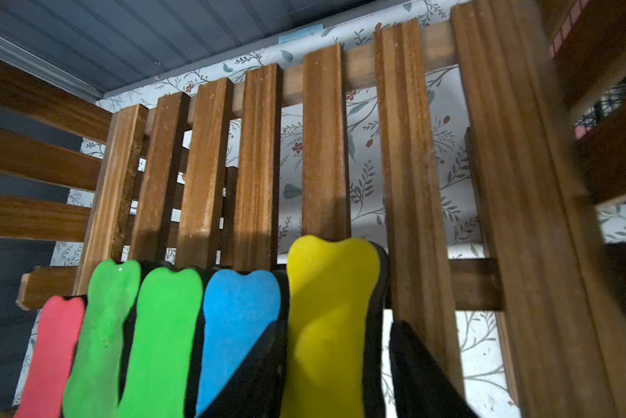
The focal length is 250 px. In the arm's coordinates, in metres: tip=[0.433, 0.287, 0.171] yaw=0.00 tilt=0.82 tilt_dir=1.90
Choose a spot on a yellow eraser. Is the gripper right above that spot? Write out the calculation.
Yellow eraser: at (328, 320)
Where the gripper would land: (342, 334)
Error right in the picture ≈ -0.001 m
Error up in the picture ≈ 0.006 m
Picture right, in the arm's axes = (cos(yaw), sin(yaw)) = (cos(0.00), sin(0.00)) = (1.000, 0.000)
Picture up, in the arm's axes = (-sin(yaw), cos(yaw)) = (0.000, 1.000)
Move = error right × picture right + error up × picture up = -0.001 × (1.000, 0.000) + 0.006 × (0.000, 1.000) = (-0.001, 0.006) m
New position = tip + move = (0.433, 0.287) + (-0.001, 0.006) = (0.432, 0.293) m
Distance to move = √((-0.001)² + 0.006²) = 0.006 m
Lined up (within 0.02 m)? 0.006 < 0.02, so yes
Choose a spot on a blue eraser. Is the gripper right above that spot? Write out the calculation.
Blue eraser: at (236, 320)
Where the gripper would land: (342, 334)
Error right in the picture ≈ -0.043 m
Error up in the picture ≈ 0.003 m
Picture right, in the arm's axes = (cos(yaw), sin(yaw)) = (cos(0.00), sin(0.00)) = (1.000, 0.000)
Picture up, in the arm's axes = (-sin(yaw), cos(yaw)) = (0.000, 1.000)
Move = error right × picture right + error up × picture up = -0.043 × (1.000, 0.000) + 0.003 × (0.000, 1.000) = (-0.043, 0.003) m
New position = tip + move = (0.433, 0.287) + (-0.043, 0.003) = (0.390, 0.290) m
Distance to move = √((-0.043)² + 0.003²) = 0.043 m
Lined up (within 0.02 m)? 0.043 ≥ 0.02, so no
